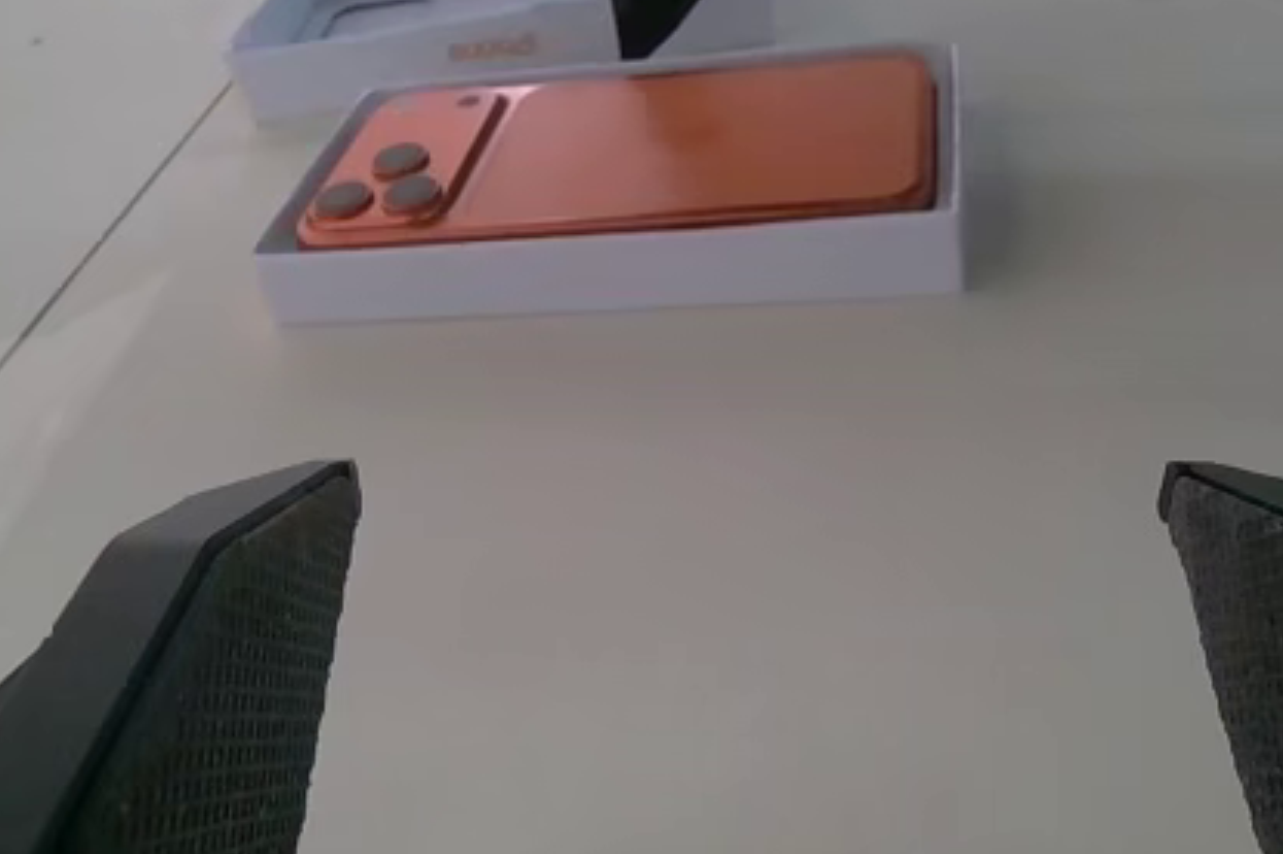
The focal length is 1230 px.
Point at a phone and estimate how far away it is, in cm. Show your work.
Pixel: (774, 140)
Endpoints: (321, 177), (934, 129)
Apparent span = sqrt((934 - 321)^2 + (177 - 129)^2) = 615 px
Physical span ≈ 15.7 cm
Distance from the camera = focal length * physical span / apparent span = 1230 * 15.7 / 615 = 31.4 cm
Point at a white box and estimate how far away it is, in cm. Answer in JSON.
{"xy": [910, 252], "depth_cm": 26.7}
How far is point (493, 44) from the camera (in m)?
0.393
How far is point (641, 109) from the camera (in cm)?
31.6
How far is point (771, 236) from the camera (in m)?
0.269
